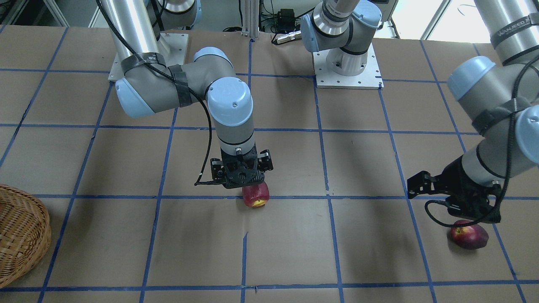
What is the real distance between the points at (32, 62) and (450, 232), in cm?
151.1
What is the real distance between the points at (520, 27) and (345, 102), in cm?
56.7
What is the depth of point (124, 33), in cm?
52.5
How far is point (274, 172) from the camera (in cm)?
89.8
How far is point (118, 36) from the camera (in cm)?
52.8
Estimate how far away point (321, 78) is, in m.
1.08
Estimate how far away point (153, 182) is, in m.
0.86
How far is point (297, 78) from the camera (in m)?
1.09
